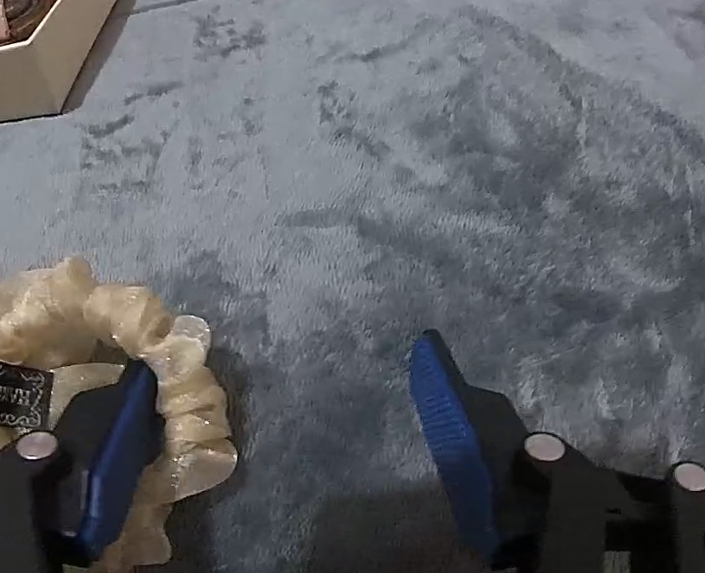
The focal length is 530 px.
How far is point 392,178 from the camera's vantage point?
5.98 inches

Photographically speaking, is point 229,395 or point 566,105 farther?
point 566,105

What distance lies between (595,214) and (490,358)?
57mm

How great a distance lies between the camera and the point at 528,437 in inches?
3.40

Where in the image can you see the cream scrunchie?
(44, 354)

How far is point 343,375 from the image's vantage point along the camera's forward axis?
0.125 m

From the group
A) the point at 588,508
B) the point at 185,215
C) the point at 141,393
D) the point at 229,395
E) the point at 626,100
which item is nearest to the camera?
the point at 588,508

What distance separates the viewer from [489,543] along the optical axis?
2.78 inches

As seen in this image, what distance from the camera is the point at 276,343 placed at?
128mm

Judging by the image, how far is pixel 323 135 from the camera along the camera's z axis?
6.36 inches

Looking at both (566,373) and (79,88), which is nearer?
(566,373)

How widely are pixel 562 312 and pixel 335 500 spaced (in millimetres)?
74

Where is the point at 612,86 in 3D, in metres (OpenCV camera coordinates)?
(0.099, -0.069, 0.171)

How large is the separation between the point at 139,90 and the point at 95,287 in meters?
0.105

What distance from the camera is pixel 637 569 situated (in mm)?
68

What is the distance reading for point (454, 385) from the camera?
10.0cm

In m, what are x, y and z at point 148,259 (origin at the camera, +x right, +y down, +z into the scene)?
(-0.056, -0.007, 0.139)

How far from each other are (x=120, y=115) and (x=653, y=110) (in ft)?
0.642
